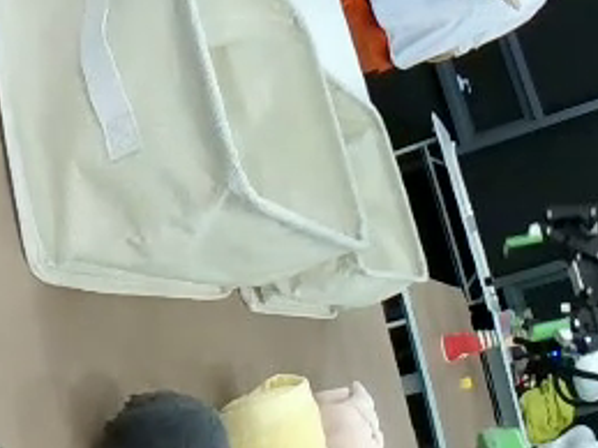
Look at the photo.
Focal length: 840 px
* **farther from viewpoint the point at (248, 68) vs the point at (423, 153):** The point at (423, 153).
* **distance from camera to the point at (146, 105):** 438 millimeters.
* **direct distance the point at (28, 236)–the point at (423, 153):** 4337 millimeters.
* **farther of the point at (532, 192) and the point at (215, 435):** The point at (532, 192).
* **viewer distance to the point at (379, 285):** 829 millimeters.
